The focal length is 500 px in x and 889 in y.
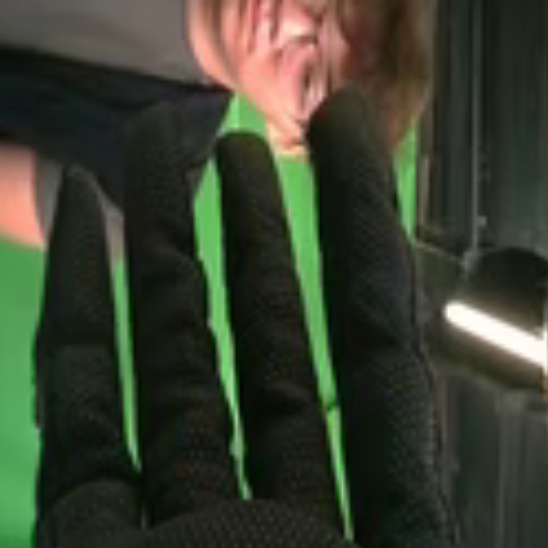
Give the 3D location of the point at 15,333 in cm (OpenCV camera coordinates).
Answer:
(-70.0, 9.1, 131.7)

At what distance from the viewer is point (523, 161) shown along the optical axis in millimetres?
2025

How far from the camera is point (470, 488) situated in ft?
7.355

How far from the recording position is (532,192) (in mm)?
1987

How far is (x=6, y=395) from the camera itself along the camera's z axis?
52.19 inches

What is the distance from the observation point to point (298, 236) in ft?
4.591

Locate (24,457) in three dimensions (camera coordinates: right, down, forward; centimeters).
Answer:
(-69.2, 28.6, 134.6)

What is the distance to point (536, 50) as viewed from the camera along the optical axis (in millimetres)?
1969

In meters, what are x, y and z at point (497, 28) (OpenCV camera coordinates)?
(0.938, -0.581, 2.143)

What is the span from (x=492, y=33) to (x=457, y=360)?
817 mm

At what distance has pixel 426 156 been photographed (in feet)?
8.368

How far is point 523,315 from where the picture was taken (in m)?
2.062

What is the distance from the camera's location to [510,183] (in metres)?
2.089
